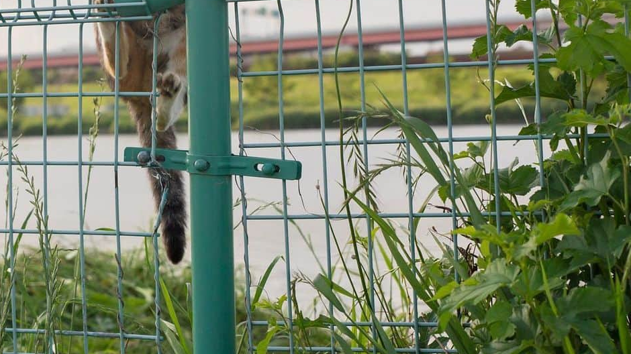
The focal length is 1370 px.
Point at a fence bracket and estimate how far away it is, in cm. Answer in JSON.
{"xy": [216, 164], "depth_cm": 168.2}
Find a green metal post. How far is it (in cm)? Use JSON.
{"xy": [210, 224], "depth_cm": 169.1}
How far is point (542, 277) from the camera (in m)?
1.49
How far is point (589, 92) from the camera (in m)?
1.62
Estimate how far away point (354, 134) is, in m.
1.65
